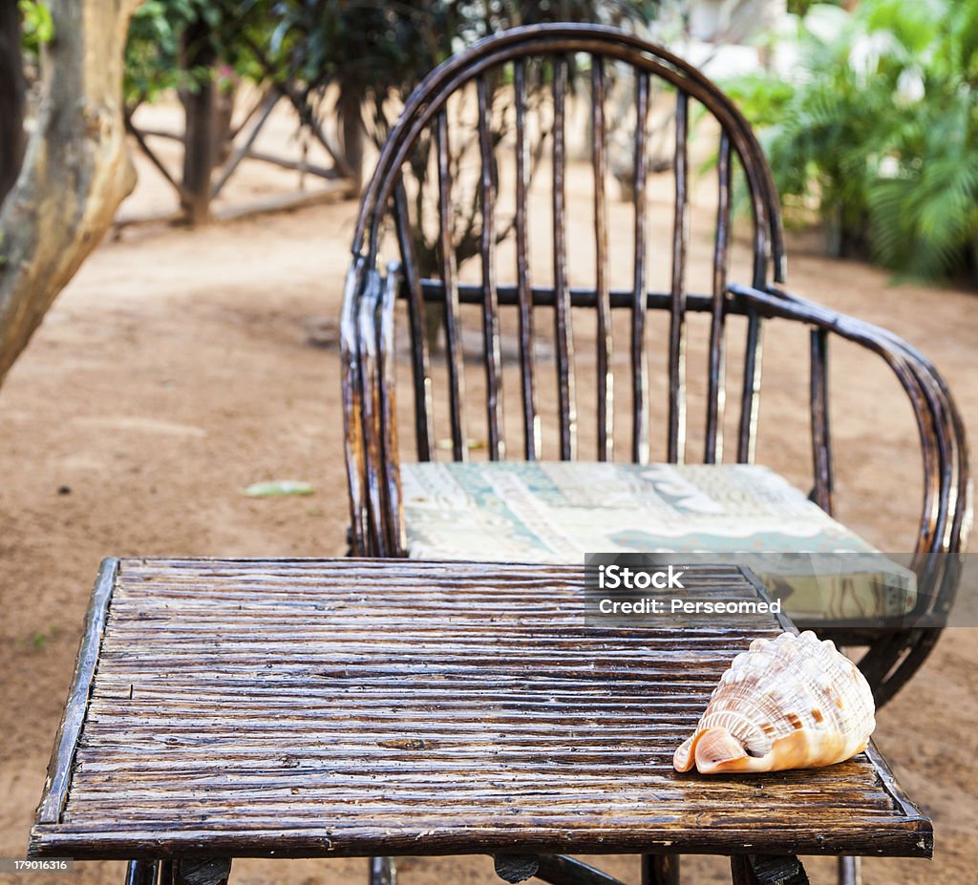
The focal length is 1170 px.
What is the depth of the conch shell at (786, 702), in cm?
90.5
